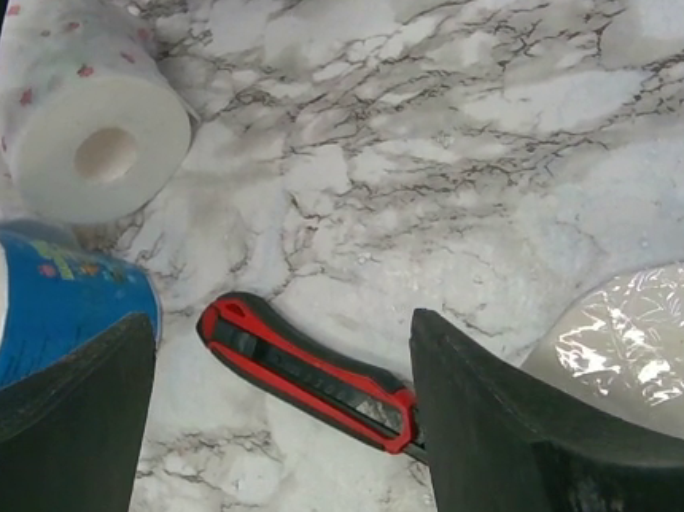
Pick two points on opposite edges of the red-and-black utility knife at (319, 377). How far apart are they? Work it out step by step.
Physical size ≈ 3.2 cm
Endpoints: (301, 410), (334, 352)
Size in the image = √((334 − 301)² + (410 − 352)²) = 67 px
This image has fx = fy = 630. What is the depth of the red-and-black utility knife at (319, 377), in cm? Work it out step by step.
Distance from the camera = focal length × physical size / size in the image = 630 × 3.2 / 67 = 30.1 cm
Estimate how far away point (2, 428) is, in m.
0.081
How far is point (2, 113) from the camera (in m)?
0.360
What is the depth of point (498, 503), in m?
0.080
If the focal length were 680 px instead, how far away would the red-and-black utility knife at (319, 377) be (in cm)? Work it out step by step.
Distance from the camera = focal length × physical size / size in the image = 680 × 3.2 / 67 = 32.5 cm
